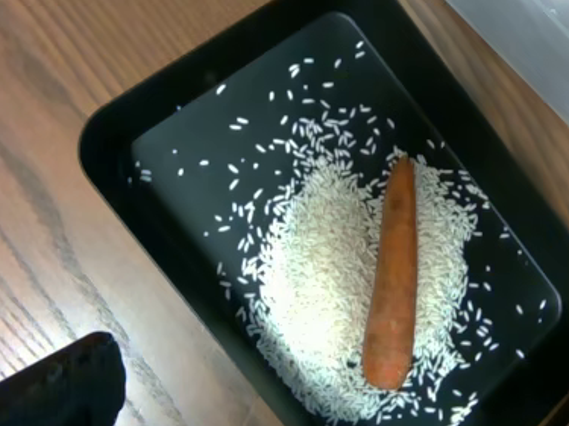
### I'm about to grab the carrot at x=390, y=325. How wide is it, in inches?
about 0.9 in

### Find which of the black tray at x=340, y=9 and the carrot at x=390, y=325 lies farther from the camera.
the black tray

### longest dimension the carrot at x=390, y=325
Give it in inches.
about 5.0 in

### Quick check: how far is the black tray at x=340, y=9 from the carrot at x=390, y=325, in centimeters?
about 18.9 cm

